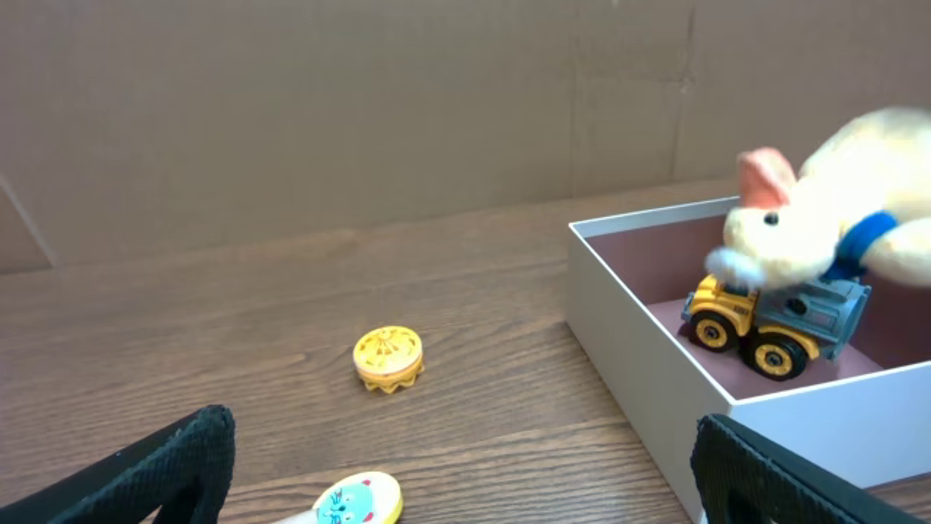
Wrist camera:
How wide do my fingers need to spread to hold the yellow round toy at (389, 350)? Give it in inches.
Approx. 1.9 in
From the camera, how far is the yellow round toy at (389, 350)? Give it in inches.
Approx. 13.7 in
